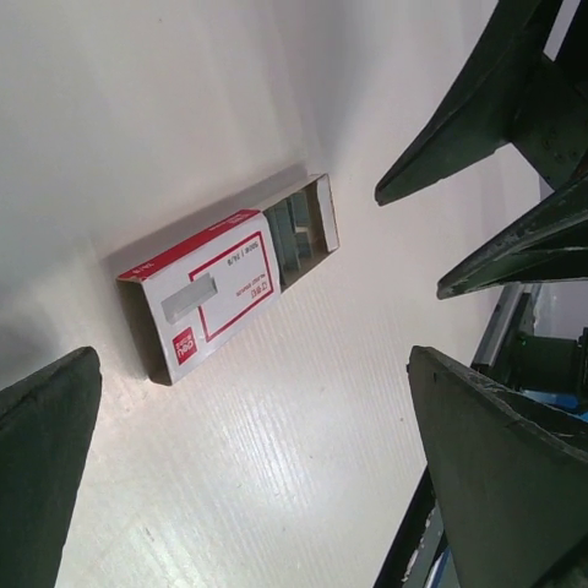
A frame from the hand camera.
Q: What distance is the box seen at (x=212, y=282) from the robot's fingertips in inches? Answer in a sentence.
A: The distance separating the box seen at (x=212, y=282) from the fingertips is 1.9 inches.
